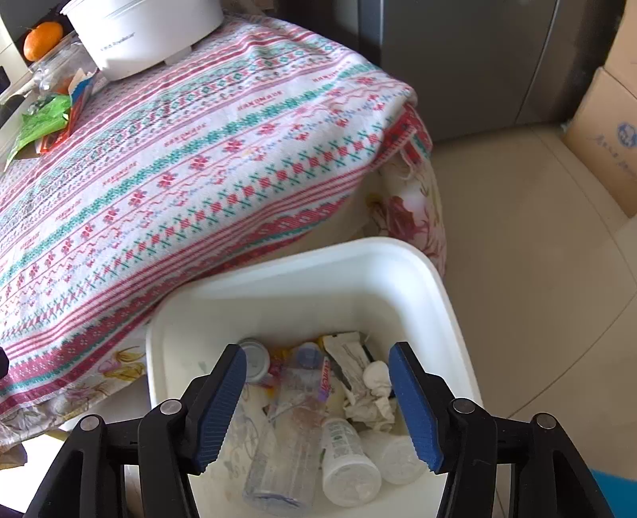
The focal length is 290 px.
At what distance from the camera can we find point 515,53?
0.365 m

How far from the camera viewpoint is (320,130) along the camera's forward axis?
0.602ft

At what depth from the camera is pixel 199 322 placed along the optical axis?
0.777ft

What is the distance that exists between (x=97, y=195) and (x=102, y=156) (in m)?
0.063

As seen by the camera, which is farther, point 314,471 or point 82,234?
point 314,471

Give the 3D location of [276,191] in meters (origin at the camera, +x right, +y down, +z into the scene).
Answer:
(-0.027, -0.048, 0.179)

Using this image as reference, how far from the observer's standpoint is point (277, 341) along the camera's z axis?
14.31 inches

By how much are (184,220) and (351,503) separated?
0.268m

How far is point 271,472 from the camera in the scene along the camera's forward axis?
0.229m

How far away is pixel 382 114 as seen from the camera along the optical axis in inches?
7.24

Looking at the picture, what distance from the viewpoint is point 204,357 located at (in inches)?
10.37

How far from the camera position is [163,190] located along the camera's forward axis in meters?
0.195

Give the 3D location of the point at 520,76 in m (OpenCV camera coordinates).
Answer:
(0.428, -0.410, 0.424)

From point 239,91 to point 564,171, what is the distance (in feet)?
2.685

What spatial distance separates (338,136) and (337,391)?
0.307 meters

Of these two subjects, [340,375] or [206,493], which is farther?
[340,375]

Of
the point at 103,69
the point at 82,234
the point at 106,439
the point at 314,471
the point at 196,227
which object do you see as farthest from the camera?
the point at 103,69
